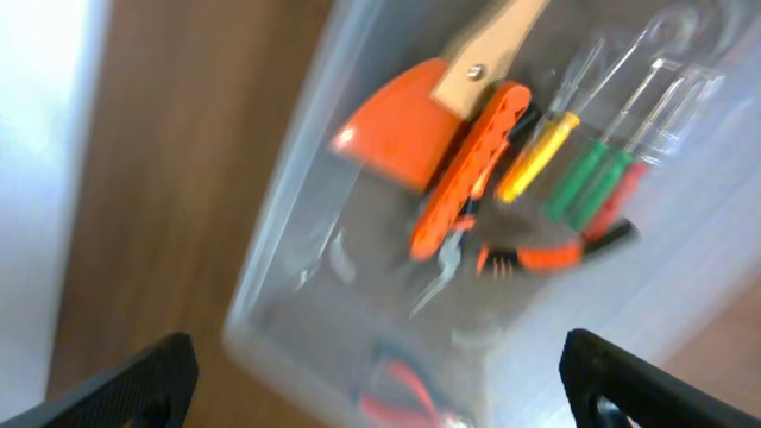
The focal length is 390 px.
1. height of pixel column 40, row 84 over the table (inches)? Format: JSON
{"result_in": 2}
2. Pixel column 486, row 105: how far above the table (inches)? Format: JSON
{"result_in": 1}
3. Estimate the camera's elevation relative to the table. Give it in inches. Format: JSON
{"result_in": 11}
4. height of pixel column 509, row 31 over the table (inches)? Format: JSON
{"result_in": 1}
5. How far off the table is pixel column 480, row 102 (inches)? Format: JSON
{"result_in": 1}
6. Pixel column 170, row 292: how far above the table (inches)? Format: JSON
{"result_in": 0}
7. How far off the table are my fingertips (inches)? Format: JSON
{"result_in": 8}
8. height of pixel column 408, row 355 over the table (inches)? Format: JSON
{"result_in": 0}
